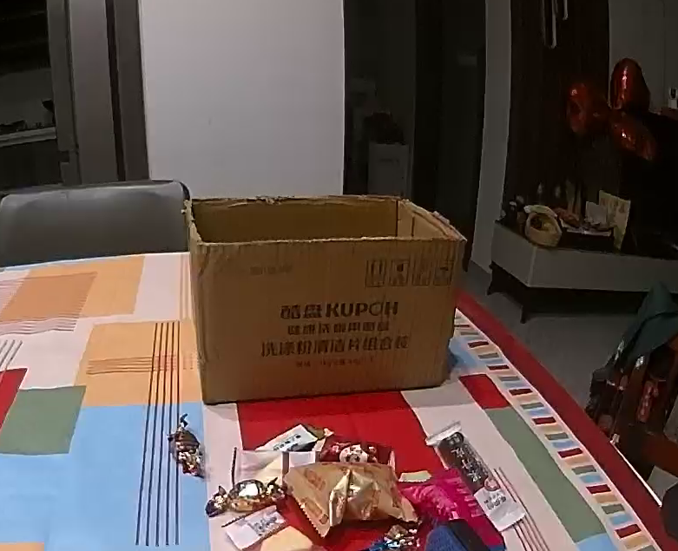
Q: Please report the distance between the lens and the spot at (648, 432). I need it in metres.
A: approx. 0.633m
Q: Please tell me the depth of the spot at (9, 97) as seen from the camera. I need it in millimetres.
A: approx. 3221mm
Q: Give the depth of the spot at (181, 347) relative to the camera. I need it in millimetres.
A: approx. 547mm
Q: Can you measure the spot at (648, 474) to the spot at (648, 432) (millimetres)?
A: approx. 105mm
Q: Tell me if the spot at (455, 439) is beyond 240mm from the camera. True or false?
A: true
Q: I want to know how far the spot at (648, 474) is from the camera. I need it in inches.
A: approx. 26.8in
